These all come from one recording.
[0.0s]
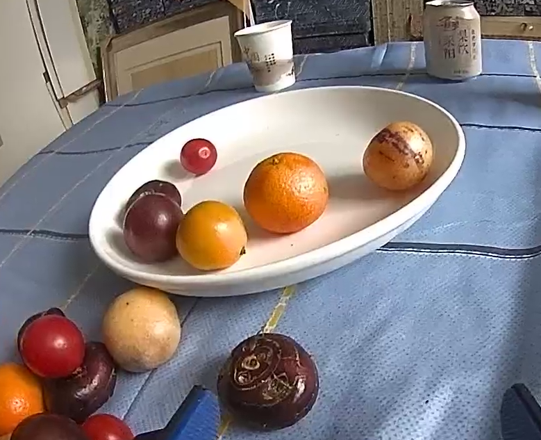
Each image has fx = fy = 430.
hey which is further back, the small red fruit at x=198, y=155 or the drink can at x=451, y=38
the drink can

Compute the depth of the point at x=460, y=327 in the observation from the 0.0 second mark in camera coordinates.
17.2 centimetres

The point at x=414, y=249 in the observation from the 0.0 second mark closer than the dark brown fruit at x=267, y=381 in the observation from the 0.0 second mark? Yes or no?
no

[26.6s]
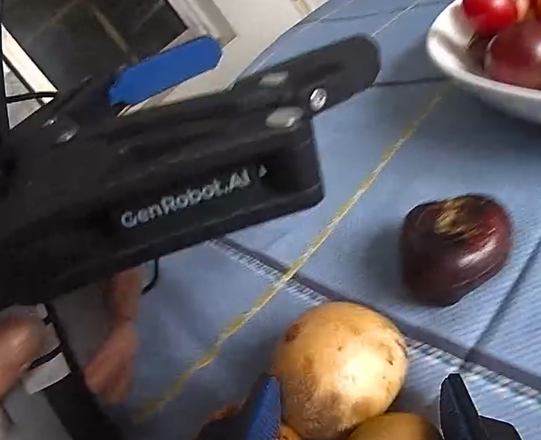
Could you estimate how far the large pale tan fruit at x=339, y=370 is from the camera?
11.8 centimetres

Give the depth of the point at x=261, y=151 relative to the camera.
8.4 centimetres

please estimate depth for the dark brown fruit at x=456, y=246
13.7 centimetres

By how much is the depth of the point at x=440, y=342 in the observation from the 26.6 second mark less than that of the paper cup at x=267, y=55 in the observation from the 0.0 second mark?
37.4 centimetres

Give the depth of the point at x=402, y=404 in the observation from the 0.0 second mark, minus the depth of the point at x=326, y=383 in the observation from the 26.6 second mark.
3.1 centimetres

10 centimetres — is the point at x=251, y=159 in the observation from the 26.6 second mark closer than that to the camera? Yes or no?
yes

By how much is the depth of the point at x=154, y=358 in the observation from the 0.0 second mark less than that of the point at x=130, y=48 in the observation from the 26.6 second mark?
115.4 centimetres

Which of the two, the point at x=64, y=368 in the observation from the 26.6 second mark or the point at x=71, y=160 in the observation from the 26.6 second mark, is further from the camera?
the point at x=64, y=368 in the observation from the 26.6 second mark

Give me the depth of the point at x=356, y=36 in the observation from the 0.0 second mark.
129.2 centimetres

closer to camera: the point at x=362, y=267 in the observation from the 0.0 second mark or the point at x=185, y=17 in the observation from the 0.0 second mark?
the point at x=362, y=267 in the observation from the 0.0 second mark

